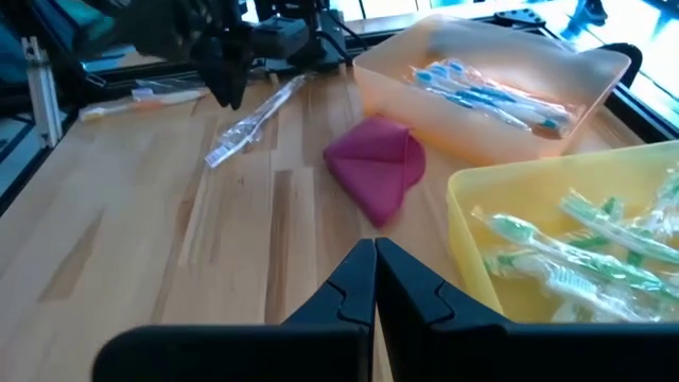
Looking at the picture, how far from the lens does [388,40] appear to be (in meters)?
0.45

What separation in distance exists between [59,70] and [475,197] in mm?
596

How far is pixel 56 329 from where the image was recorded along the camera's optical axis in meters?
0.28

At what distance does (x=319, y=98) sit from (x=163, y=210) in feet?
0.83

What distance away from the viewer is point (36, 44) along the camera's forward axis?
0.47m

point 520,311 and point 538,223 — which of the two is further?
point 538,223

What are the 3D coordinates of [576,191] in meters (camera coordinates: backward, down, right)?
(-0.288, 0.001, 0.195)

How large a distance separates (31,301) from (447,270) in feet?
1.21

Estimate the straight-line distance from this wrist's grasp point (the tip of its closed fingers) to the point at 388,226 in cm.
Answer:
21.7

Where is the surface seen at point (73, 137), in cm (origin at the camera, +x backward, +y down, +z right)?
(-48.1, -7.6, -38.7)

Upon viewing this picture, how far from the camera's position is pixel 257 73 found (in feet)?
1.75

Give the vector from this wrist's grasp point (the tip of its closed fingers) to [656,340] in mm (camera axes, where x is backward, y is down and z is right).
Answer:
(75, -3, 21)

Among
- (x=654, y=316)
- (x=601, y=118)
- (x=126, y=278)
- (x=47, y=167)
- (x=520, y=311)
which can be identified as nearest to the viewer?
(x=654, y=316)

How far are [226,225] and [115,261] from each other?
0.11 m

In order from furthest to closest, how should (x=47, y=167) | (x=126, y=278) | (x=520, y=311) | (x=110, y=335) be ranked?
(x=47, y=167) → (x=126, y=278) → (x=110, y=335) → (x=520, y=311)

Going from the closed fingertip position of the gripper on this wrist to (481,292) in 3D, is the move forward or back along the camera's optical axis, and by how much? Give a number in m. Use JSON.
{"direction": "forward", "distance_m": 0.117}

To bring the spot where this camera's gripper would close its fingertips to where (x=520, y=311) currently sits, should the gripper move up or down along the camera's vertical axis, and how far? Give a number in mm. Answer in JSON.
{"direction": "down", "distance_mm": 71}

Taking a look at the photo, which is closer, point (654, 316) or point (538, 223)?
point (654, 316)

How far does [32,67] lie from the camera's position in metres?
0.47

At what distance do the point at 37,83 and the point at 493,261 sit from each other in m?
0.61

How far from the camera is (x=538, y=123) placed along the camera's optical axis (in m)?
0.38

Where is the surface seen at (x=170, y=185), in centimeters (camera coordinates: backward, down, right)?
(-39.4, -0.7, -20.3)

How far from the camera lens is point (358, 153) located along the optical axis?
37.8 centimetres

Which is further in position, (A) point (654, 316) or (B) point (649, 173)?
(B) point (649, 173)

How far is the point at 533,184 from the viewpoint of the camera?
280 mm

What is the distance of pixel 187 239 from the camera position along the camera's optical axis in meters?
0.34

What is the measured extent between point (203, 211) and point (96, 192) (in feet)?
0.49
